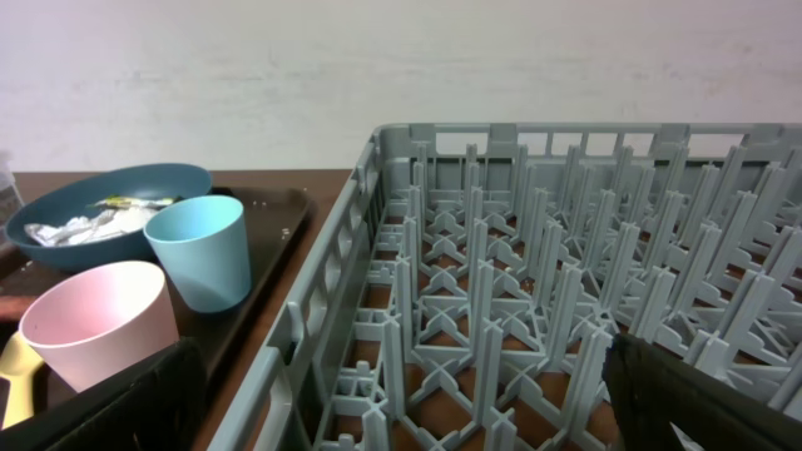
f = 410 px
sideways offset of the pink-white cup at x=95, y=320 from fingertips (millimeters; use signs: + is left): +206
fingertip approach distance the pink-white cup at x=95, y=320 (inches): 5.9
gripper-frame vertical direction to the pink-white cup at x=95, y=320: down
